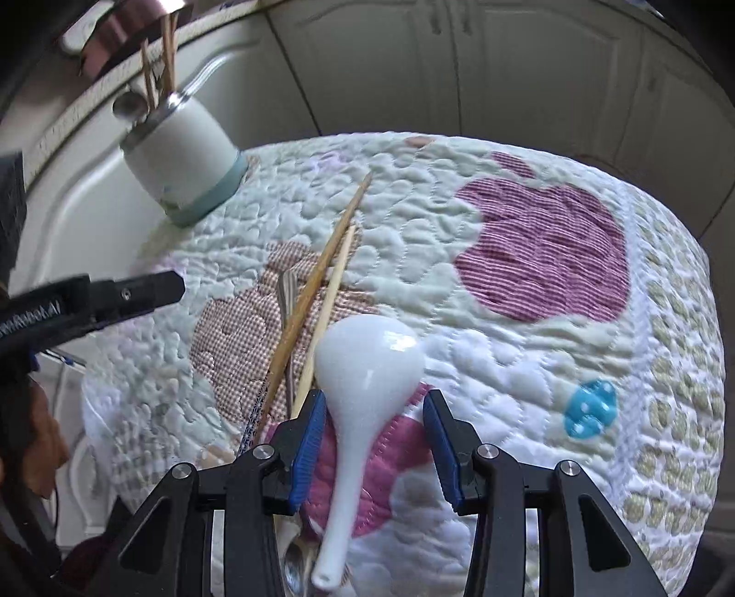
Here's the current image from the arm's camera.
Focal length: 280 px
1. camera to the spot at pixel 170,517 longer than camera to the spot at pixel 302,461? Write 1 for yes and 0 for no.
0
2. camera to the spot at pixel 237,279 longer than camera to the spot at pixel 590,251? Write 1 for yes and 0 for no.
1
3. camera to the spot at pixel 147,442 distance pls
Reply in plain English.
The distance between the lens and the spot at pixel 147,442 is 150mm.
